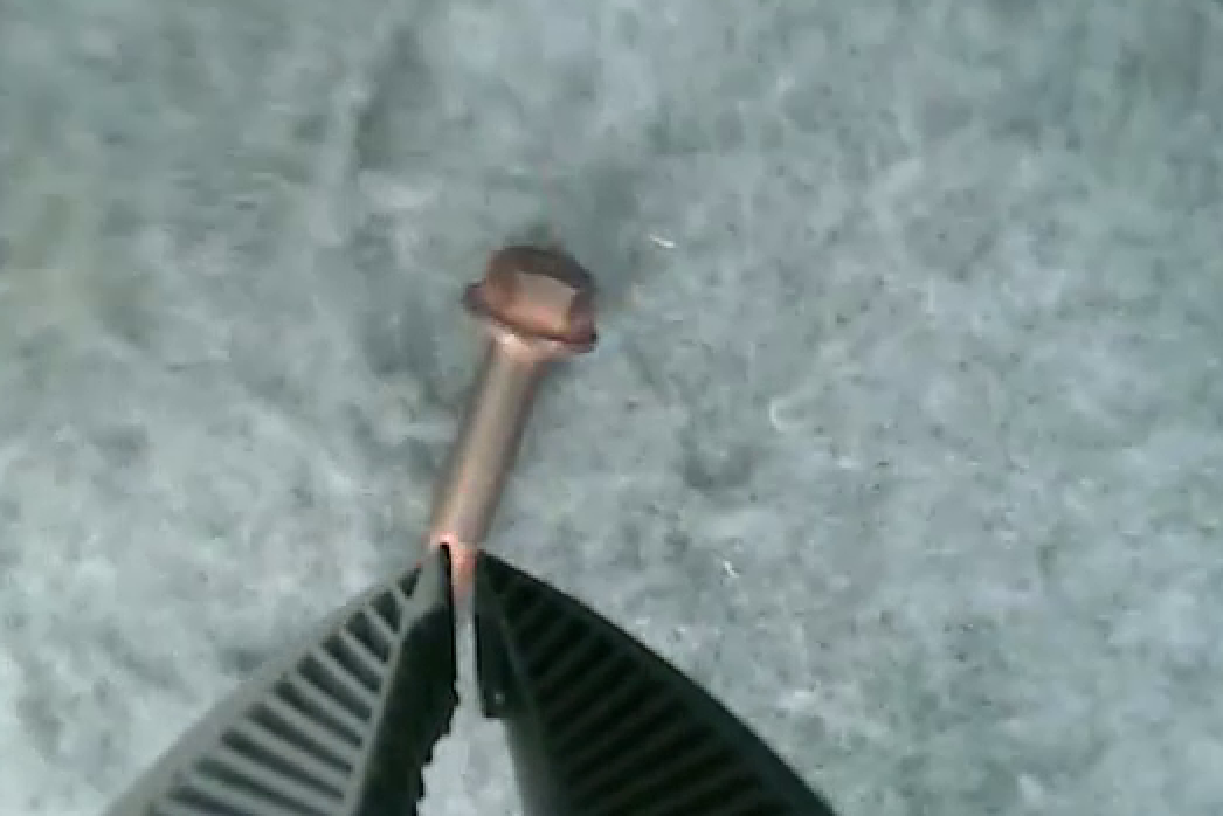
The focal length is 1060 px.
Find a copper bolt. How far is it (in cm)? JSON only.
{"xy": [531, 302], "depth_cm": 14.0}
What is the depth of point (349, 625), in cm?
11.5
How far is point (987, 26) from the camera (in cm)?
13.0
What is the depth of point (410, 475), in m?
0.15
